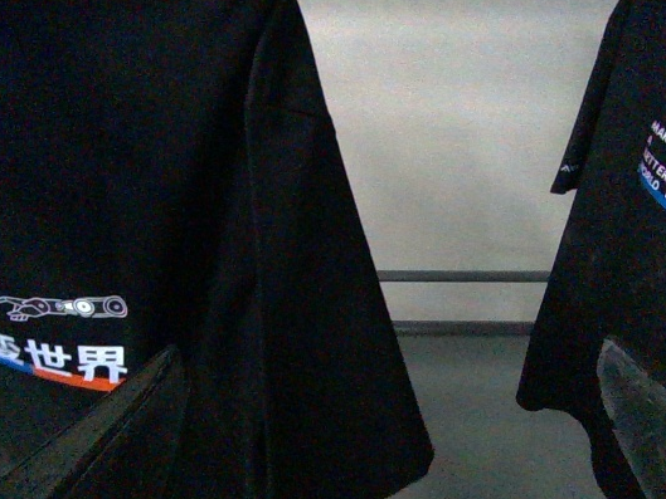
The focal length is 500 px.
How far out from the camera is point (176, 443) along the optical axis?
0.096 metres

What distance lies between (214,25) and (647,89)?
60.6cm

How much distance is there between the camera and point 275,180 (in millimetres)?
228

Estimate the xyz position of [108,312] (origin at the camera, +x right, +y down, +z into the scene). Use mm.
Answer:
(-130, 36, 292)

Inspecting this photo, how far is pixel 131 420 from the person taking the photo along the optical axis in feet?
0.261

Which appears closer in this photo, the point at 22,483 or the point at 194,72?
the point at 22,483

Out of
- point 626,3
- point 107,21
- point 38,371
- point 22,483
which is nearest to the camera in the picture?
point 22,483

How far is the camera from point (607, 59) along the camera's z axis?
24.91 inches

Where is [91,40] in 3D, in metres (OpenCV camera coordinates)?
(-0.106, -0.091, 0.217)

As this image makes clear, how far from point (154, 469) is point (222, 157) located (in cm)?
16.9

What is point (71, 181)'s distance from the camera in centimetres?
25.0

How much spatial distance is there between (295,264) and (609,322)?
0.660 m

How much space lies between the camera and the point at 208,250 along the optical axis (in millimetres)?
260

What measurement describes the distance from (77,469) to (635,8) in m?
0.740

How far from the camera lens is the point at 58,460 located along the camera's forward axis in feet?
0.232

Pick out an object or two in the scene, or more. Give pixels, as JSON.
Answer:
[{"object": "low grey bar", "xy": [463, 275]}]

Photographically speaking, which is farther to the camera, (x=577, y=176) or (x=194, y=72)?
(x=577, y=176)

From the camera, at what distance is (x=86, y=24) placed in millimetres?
215
